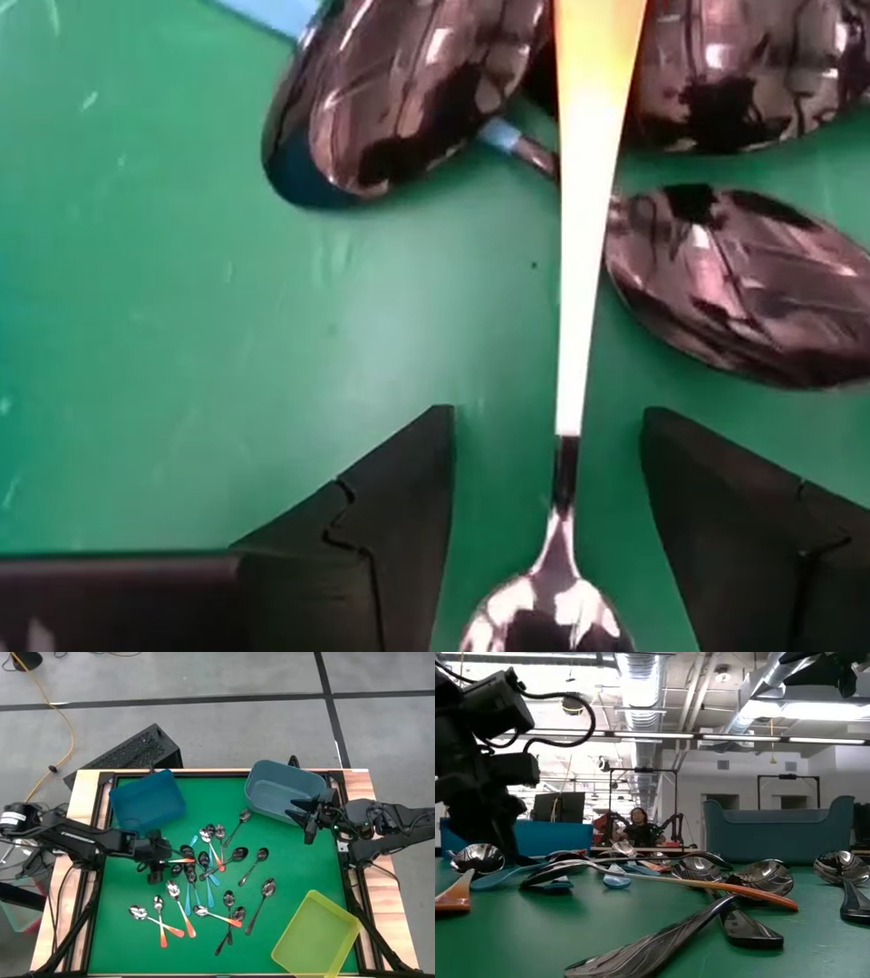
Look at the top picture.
How far is the orange-handled spoon located at (579, 272) in front of your fingers, counting only the gripper's forward direction, in cm? Digits only.
0.6
Does the hand have to go higher or lower in its camera image to point at the orange-handled spoon located at (579, 272)?
up
What lateral correction lines the TCP up with the orange-handled spoon located at (579, 272), in cm? Digits only. Use signs: + is right.
0.5
